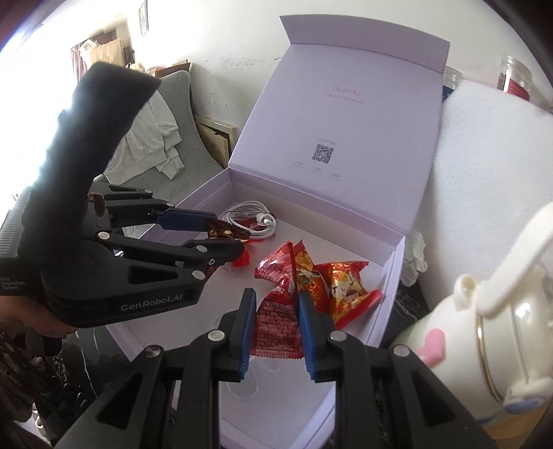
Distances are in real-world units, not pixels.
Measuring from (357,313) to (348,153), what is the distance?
0.154 meters

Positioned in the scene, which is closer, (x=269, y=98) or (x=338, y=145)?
(x=338, y=145)

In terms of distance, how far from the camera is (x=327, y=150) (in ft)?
0.671

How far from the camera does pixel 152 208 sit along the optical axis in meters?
0.148

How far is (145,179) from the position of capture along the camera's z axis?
687mm

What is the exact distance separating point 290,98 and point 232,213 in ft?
0.529

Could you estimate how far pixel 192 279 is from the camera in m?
0.100

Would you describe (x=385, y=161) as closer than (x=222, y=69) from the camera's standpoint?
Yes

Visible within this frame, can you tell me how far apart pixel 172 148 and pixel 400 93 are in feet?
2.599

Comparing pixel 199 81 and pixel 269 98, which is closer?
pixel 269 98

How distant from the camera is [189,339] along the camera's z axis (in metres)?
0.174

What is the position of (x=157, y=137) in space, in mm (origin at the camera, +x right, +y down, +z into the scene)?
(-443, -383, 644)

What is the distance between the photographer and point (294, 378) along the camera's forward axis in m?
0.152

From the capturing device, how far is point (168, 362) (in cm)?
6.3

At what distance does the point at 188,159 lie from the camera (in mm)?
764

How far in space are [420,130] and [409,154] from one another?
0.112 ft

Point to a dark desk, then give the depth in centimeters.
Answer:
[409, 300], 19.4 centimeters

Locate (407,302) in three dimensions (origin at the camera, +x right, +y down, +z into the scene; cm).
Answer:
(14.5, 6.9, 19.3)

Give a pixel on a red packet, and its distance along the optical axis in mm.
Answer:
(278, 324), 109 mm
